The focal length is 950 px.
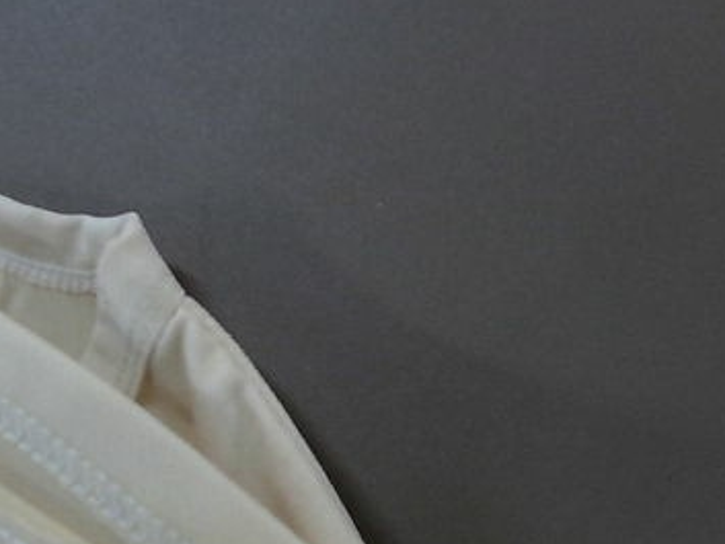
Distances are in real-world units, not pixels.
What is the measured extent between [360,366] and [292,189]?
4.2 centimetres

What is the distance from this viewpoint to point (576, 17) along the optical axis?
0.213m

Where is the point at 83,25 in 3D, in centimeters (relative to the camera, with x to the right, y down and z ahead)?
(-6.4, -5.7, 21.9)

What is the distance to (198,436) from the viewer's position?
0.201m

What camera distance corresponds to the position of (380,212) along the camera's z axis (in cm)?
20.8

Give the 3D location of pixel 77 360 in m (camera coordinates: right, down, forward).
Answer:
(-0.062, 0.019, 0.204)

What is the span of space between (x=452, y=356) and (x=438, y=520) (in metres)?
0.035

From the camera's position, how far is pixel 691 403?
0.198 metres

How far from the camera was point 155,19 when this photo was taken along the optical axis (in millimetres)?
219

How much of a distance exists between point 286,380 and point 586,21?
10.2 centimetres

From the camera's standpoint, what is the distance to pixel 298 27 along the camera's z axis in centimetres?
21.6

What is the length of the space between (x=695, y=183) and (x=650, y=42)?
0.033 metres

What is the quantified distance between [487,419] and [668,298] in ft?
0.150

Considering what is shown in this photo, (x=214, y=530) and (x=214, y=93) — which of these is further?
(x=214, y=93)

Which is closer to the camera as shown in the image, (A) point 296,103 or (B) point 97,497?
(B) point 97,497

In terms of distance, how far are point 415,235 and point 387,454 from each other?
0.048 meters

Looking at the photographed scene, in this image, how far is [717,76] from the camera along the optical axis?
0.686 feet

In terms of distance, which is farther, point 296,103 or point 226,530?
point 296,103

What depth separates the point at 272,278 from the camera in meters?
0.207

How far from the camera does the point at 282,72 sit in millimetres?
215

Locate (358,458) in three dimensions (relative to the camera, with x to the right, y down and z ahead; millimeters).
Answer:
(-1, 40, 200)
